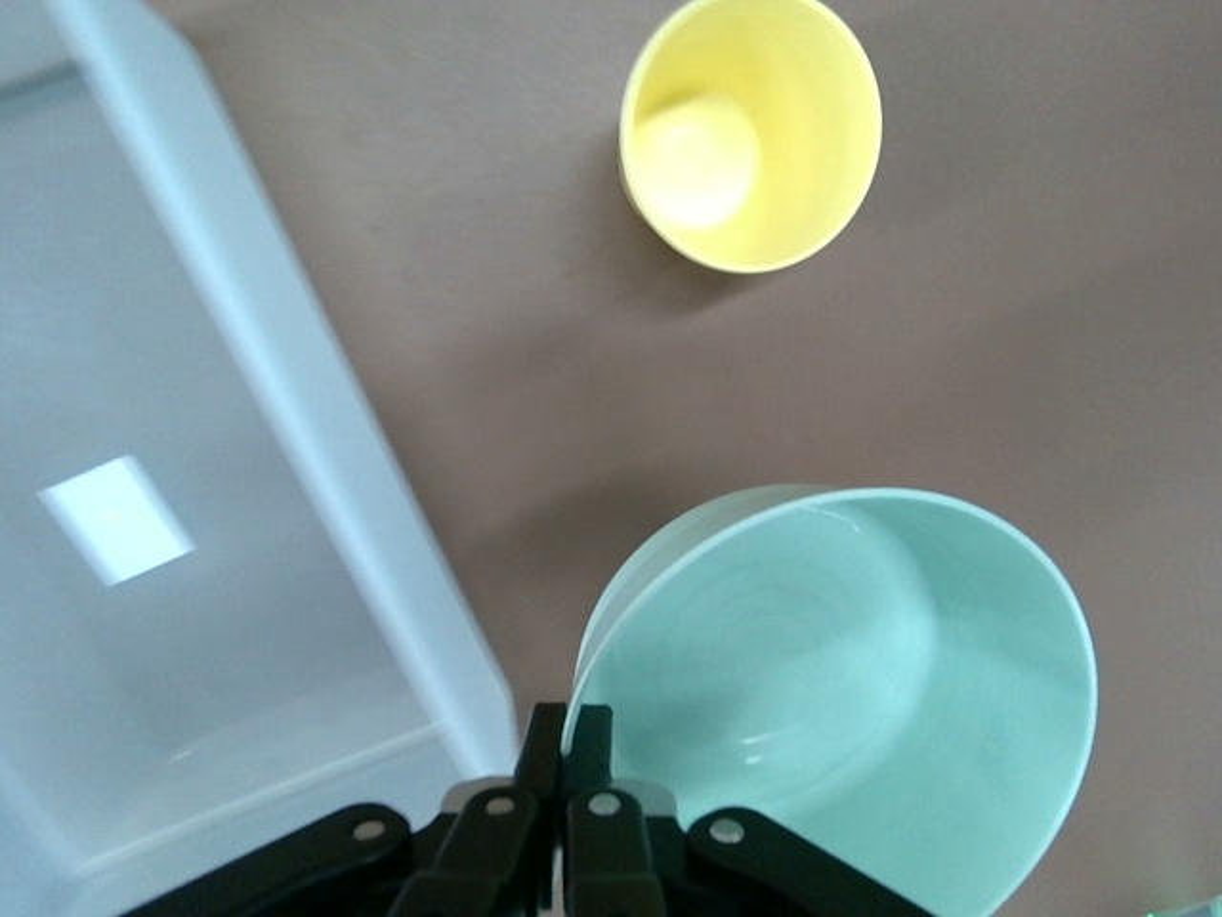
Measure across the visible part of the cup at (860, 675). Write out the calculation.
Actual size ≈ 10.5 cm
Opposite edges: (610, 586), (1086, 757)
Size in pixels = √((1086 - 610)² + (757 - 586)²) = 506 px
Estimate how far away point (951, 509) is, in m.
0.144
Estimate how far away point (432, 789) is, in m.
0.354
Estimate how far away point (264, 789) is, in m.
0.342
